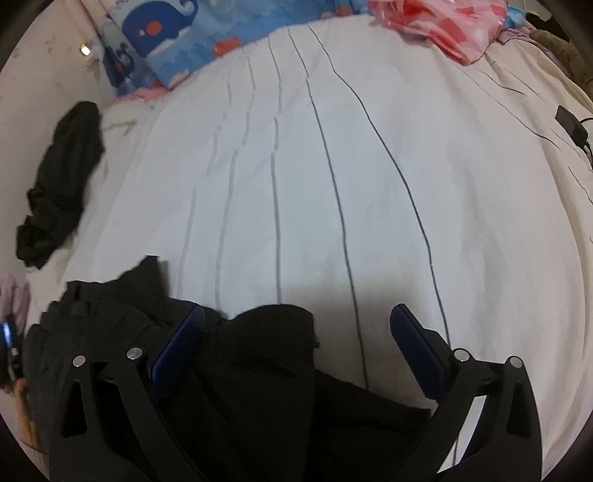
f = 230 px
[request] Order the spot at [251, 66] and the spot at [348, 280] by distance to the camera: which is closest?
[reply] spot at [348, 280]
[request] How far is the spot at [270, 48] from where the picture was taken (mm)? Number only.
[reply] 373
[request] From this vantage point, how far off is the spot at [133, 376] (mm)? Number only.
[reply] 50
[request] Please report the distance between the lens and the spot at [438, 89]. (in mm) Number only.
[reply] 189
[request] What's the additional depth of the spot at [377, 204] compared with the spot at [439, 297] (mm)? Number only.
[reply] 44
